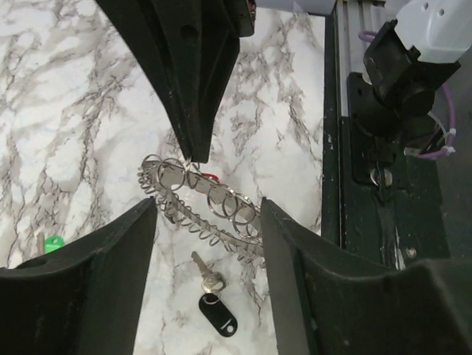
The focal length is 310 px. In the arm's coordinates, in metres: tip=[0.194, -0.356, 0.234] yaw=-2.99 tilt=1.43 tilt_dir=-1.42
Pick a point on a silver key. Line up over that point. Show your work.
Silver key: pixel (213, 283)
Spot straight below the gripper: (212, 292)
Gap right in the picture ≈ 0.001 m
Gap up in the picture ≈ 0.010 m
Picture right, in the arm's axes = (cos(yaw), sin(yaw)) = (cos(-2.99), sin(-2.99)) = (-0.989, -0.151)
Picture up, in the arm's axes = (-sin(yaw), cos(yaw)) = (0.151, -0.989)
Move = gap right × picture right + gap up × picture up = 0.001 × (-0.989, -0.151) + 0.010 × (0.151, -0.989) = (0.001, -0.010) m
Goal = tip + move = (0.194, -0.356) + (0.001, -0.010) = (0.195, -0.366) m
Distance to move = √(0.001² + (-0.010)²) = 0.010 m
Lined up before moving (within 0.02 m)? 0.010 < 0.02, so yes
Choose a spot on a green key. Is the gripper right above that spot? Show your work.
Green key: pixel (54, 240)
Spot straight below the gripper: (212, 292)
Gap right in the picture ≈ -0.181 m
Gap up in the picture ≈ 0.054 m
Picture right, in the arm's axes = (cos(yaw), sin(yaw)) = (cos(-2.99), sin(-2.99)) = (-0.989, -0.151)
Picture up, in the arm's axes = (-sin(yaw), cos(yaw)) = (0.151, -0.989)
Move = gap right × picture right + gap up × picture up = -0.181 × (-0.989, -0.151) + 0.054 × (0.151, -0.989) = (0.187, -0.026) m
Goal = tip + move = (0.194, -0.356) + (0.187, -0.026) = (0.381, -0.382) m
Distance to move = √(0.187² + (-0.026)²) = 0.189 m
Lined up (within 0.02 m)? 0.189 ≥ 0.02, so no
